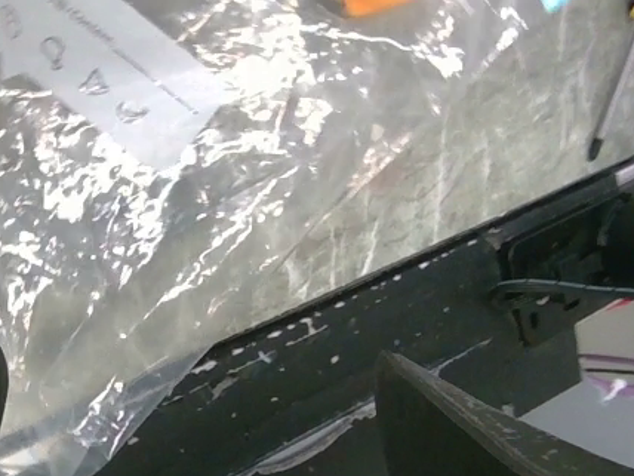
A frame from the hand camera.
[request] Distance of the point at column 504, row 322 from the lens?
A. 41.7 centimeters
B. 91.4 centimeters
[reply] A. 41.7 centimeters
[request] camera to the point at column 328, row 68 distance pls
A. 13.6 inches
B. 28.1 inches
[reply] A. 13.6 inches
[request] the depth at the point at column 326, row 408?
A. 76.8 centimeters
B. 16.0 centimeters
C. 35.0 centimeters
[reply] C. 35.0 centimeters
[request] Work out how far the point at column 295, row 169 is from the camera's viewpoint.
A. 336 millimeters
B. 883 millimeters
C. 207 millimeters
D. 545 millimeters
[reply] A. 336 millimeters
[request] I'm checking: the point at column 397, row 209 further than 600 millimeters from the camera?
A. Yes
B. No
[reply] B. No
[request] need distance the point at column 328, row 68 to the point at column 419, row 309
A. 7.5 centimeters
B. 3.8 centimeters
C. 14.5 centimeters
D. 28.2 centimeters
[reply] C. 14.5 centimeters
